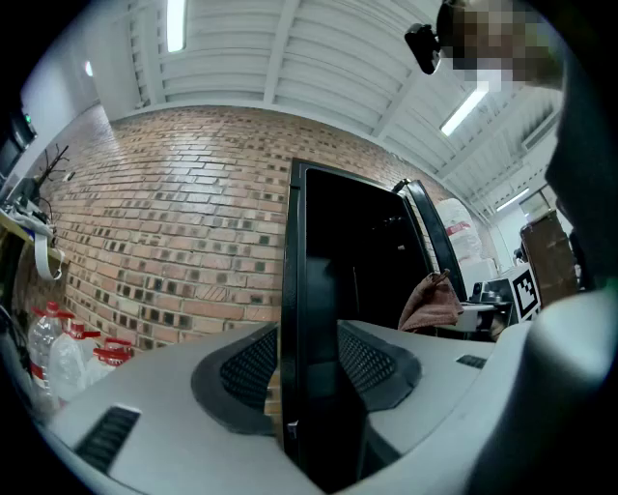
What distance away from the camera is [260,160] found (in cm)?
76.5

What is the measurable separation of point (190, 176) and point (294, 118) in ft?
3.650

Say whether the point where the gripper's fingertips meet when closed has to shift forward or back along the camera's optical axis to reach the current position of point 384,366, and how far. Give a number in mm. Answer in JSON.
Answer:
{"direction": "back", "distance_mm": 51}

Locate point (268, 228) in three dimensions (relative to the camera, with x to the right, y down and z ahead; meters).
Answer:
(-0.179, -0.072, 0.617)

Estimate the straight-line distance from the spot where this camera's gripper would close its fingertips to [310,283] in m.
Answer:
0.432

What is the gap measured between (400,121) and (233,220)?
7.713 feet

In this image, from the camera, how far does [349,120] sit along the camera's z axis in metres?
1.513

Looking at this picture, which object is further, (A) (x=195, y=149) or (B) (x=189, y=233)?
(A) (x=195, y=149)

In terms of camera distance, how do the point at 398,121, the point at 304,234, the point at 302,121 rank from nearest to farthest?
the point at 304,234
the point at 302,121
the point at 398,121

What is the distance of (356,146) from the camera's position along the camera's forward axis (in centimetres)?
123.3

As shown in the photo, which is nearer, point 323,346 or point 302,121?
point 323,346

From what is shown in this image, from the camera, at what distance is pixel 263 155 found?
791 mm

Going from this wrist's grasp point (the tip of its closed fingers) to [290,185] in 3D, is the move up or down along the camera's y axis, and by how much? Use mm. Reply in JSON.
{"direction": "up", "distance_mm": 173}

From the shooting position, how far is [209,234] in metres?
0.528

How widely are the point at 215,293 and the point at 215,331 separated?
0.438 feet

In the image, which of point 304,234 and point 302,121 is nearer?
point 304,234

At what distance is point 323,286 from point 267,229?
0.331 m

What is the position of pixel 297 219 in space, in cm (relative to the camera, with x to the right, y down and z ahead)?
(-2.1, -4.3, 24.7)

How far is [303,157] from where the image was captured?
0.895 m

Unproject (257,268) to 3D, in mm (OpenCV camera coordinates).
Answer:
(-204, 89, 539)

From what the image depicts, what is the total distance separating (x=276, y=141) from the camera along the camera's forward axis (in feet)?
2.912

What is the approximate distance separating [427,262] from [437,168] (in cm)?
306.3

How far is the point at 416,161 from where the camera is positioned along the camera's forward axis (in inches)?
74.88

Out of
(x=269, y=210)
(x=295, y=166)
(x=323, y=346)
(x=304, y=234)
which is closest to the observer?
(x=304, y=234)

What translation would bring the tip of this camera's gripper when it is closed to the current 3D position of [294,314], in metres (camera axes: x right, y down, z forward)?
(-0.028, 0.039, 0.073)

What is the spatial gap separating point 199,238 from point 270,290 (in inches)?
14.30

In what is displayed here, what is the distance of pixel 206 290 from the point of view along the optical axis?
45.1 centimetres
